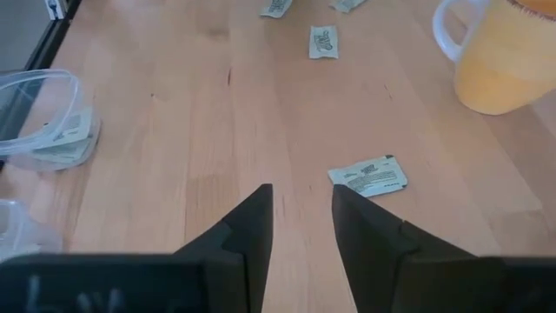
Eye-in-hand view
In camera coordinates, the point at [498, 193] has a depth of 22.1 centimeters.
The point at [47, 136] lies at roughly 21.8 centimeters from the camera.
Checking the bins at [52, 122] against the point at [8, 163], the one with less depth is the bins at [52, 122].
